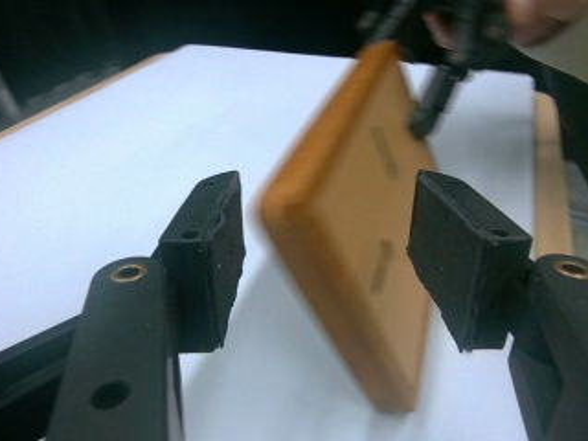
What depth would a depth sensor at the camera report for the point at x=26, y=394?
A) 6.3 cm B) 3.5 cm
A) 6.3 cm
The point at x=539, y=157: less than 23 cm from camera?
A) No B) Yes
A) No
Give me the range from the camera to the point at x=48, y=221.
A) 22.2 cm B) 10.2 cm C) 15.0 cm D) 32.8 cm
D) 32.8 cm
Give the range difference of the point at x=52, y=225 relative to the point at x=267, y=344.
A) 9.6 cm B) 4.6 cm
A) 9.6 cm
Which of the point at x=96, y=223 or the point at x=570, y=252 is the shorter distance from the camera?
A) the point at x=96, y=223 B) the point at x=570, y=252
B) the point at x=570, y=252
